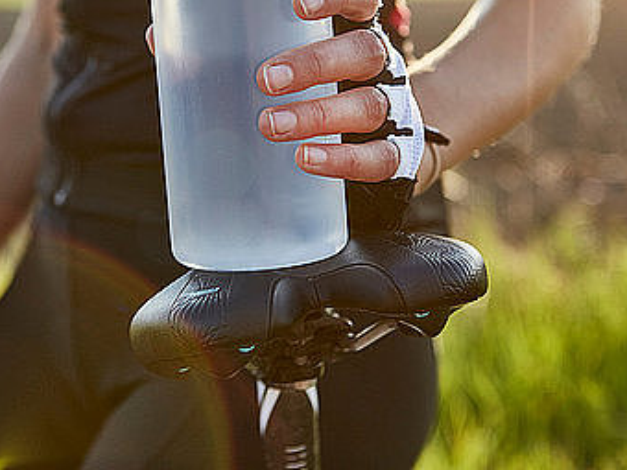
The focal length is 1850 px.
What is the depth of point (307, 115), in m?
0.768
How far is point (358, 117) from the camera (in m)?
0.781
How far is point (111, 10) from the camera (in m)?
1.022
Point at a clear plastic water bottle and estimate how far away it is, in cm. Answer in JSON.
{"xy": [233, 24], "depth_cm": 80.8}
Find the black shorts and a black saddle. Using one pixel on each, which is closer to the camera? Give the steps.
Black shorts: pixel (120, 406), depth ≈ 100.5 cm
Black saddle: pixel (308, 308), depth ≈ 78.2 cm
Compare the depths: 78.2 < 100.5
Closer: black saddle
